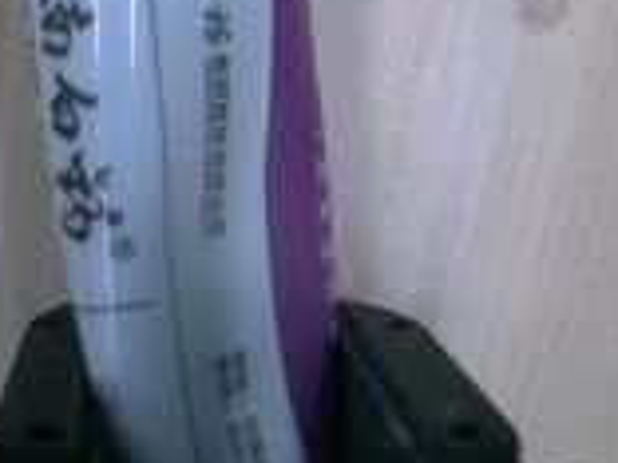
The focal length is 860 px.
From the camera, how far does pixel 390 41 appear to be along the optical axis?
0.112m

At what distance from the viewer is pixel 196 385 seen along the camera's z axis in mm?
75

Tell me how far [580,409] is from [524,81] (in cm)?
4.3

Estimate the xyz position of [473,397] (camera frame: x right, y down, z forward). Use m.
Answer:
(0.014, 0.015, 0.079)

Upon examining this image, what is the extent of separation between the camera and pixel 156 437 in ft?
0.246

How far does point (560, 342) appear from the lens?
0.117 meters

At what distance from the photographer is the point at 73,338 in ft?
0.278

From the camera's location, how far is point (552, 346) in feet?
0.385

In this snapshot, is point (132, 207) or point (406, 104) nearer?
point (132, 207)

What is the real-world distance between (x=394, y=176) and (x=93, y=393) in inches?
2.03

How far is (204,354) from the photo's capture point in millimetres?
75

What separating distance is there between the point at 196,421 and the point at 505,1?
0.067 metres

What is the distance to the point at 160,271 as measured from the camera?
0.072 metres

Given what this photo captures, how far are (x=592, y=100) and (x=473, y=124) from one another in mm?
14

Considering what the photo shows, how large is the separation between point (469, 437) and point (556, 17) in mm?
60

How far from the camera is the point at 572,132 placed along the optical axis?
115 mm

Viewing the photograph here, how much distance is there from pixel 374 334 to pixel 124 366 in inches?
1.08

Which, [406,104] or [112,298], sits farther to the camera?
[406,104]

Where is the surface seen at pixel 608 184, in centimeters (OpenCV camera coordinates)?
(3.6, -0.5, 11.7)

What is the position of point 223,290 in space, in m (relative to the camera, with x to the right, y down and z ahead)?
(-0.007, 0.005, 0.074)
